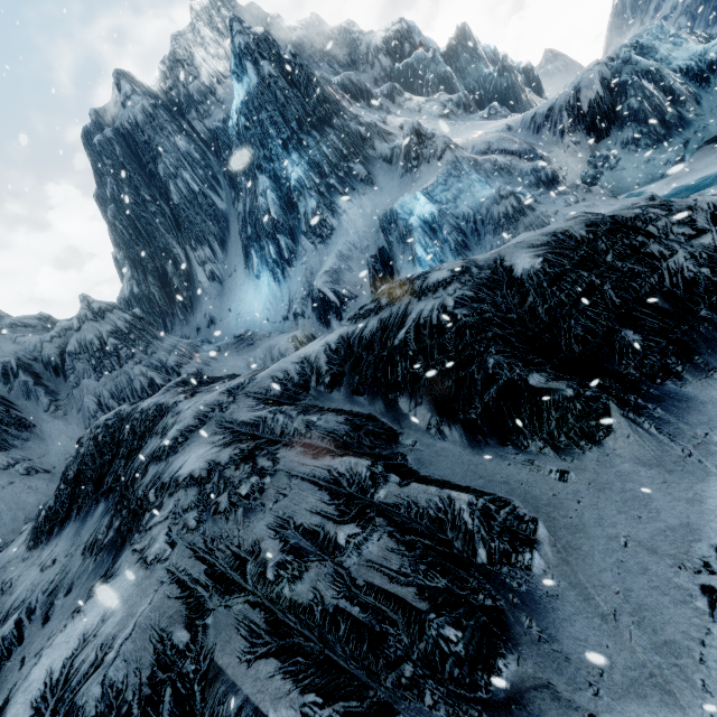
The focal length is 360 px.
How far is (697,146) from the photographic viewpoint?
45.8 feet

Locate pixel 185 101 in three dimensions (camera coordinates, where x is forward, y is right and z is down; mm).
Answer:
(31250, -15088, -22412)

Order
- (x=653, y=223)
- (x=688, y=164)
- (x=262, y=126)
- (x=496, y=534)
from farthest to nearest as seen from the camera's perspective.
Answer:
(x=262, y=126)
(x=688, y=164)
(x=653, y=223)
(x=496, y=534)

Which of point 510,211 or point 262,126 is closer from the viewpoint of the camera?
point 510,211

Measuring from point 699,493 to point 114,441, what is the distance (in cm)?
1035

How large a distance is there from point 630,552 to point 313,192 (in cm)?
2209

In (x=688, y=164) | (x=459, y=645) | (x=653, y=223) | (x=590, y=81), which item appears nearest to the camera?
(x=459, y=645)

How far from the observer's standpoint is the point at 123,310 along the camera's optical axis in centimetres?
1761

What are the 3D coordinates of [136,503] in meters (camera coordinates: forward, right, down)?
(5.69, -3.53, 2.30)

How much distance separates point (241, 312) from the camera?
79.5 ft

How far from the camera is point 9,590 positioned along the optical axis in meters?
7.05

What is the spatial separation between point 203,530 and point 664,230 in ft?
23.9

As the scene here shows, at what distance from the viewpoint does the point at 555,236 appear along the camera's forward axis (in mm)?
5523

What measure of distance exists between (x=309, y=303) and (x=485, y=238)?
34.1ft

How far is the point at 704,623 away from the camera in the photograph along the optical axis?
240 centimetres

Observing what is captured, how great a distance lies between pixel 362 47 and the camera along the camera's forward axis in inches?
1356

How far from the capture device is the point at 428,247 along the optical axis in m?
13.3

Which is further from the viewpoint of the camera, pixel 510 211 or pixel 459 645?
pixel 510 211

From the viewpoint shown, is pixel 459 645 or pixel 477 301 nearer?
pixel 459 645

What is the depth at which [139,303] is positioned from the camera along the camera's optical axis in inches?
1156

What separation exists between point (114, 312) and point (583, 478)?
1948cm

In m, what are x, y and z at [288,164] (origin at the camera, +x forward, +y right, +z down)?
(21.77, -4.25, -11.80)

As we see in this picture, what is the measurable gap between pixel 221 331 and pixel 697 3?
332 feet
